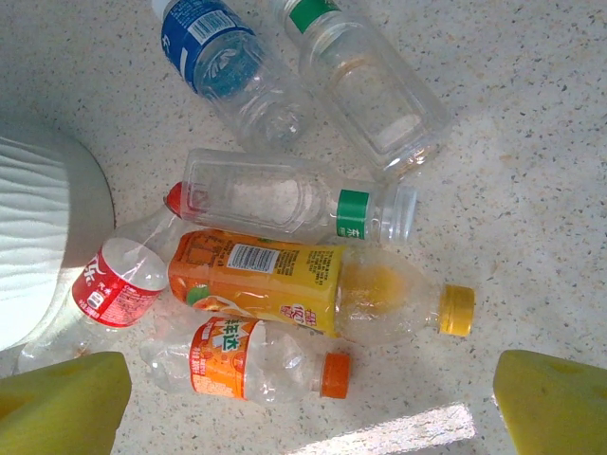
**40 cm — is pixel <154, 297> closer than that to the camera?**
yes

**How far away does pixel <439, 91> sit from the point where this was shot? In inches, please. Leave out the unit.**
10.5

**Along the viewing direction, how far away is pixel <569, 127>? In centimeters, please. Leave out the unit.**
24.0

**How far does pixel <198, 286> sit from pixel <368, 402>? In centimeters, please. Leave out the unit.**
15.2

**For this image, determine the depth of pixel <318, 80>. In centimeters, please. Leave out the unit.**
24.1

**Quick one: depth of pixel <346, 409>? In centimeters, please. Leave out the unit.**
28.2

